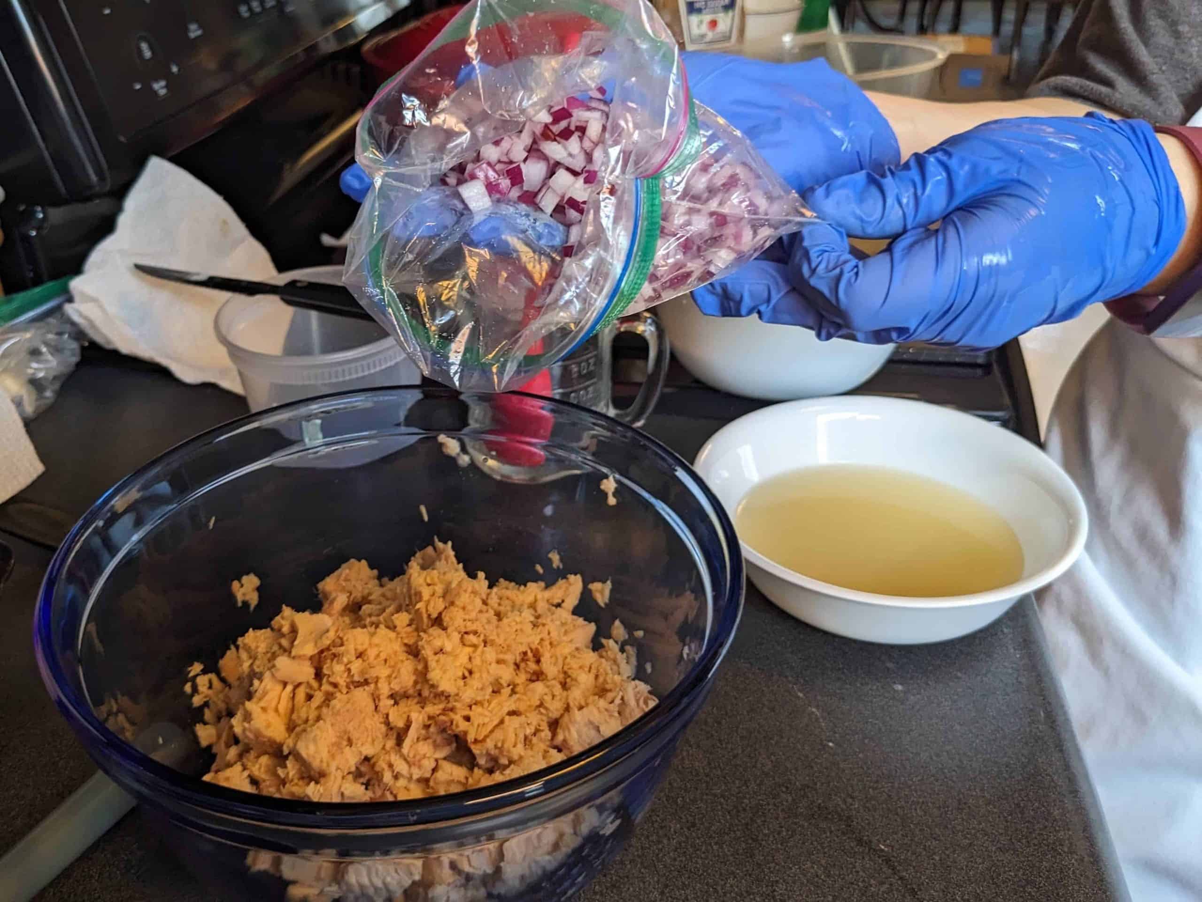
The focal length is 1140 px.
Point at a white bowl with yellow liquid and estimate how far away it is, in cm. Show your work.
Pixel: (893, 515)
Endpoints: (698, 471), (1081, 548)
Apparent size = sqrt((1081 - 698)**2 + (548 - 471)**2) = 391 px
Real size ~ 17.1 cm
Distance = focal length * real size / apparent size = 1140 * 17.1 / 391 = 49.9 cm
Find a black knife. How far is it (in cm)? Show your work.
Pixel: (285, 292)
Endpoints: (134, 266), (369, 314)
Apparent size = sqrt((369 - 134)**2 + (314 - 266)**2) = 240 px
Real size ~ 10.9 cm
Distance = focal length * real size / apparent size = 1140 * 10.9 / 240 = 51.8 cm
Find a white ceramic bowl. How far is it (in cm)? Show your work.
Pixel: (915, 454)
Endpoints: (695, 464), (1084, 540)
Apparent size = sqrt((1084 - 695)**2 + (540 - 464)**2) = 396 px
Real size ~ 17.6 cm
Distance = focal length * real size / apparent size = 1140 * 17.6 / 396 = 50.7 cm
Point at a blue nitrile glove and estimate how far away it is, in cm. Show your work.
Pixel: (983, 243)
Endpoints: (702, 308), (1175, 185)
Apparent size = sqrt((1175 - 702)**2 + (308 - 185)**2) = 489 px
Real size ~ 19.3 cm
Distance = focal length * real size / apparent size = 1140 * 19.3 / 489 = 45.0 cm
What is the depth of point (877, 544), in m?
0.493
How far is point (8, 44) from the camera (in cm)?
46.5
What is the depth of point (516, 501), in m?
0.476
